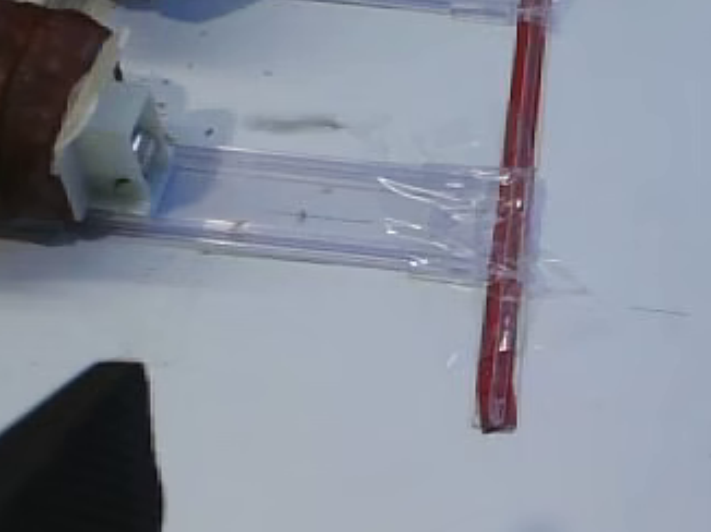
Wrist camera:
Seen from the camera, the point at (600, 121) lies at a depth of 30 centimeters.
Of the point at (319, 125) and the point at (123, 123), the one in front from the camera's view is the point at (123, 123).
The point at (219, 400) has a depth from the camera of 27 centimeters.
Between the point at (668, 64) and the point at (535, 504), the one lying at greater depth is the point at (668, 64).
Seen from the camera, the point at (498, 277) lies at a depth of 28 centimeters.
